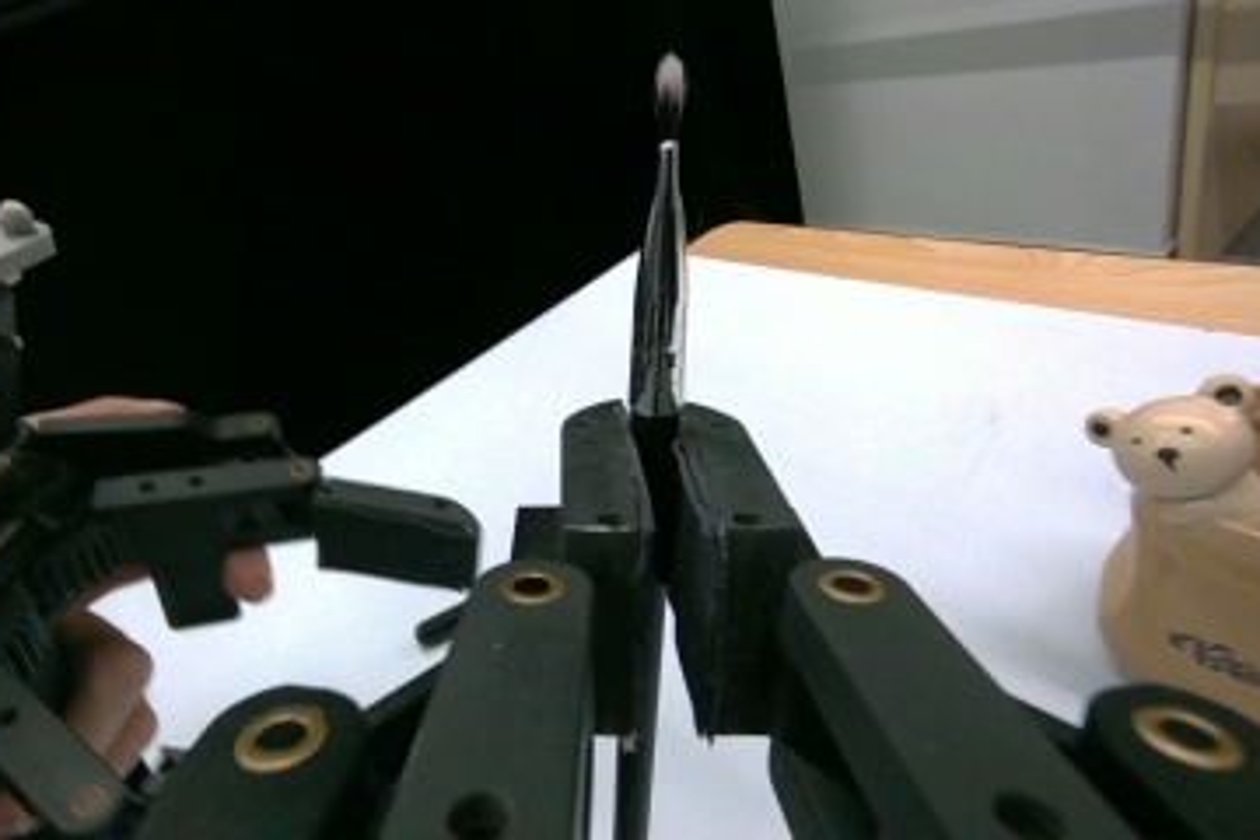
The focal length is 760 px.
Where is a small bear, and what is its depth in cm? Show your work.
Pixel: (1181, 442)
Edges: (1168, 399), (1192, 523)
Apparent size = √((1192 - 1168)² + (523 - 399)²) = 126 px
True size ≈ 3.1 cm
Distance = focal length × true size / apparent size = 760 × 3.1 / 126 = 18.7 cm
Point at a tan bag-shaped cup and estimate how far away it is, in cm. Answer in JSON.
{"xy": [1209, 586], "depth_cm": 19.2}
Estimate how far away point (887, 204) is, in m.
1.592
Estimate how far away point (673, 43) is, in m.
1.447
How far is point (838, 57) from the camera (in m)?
1.485
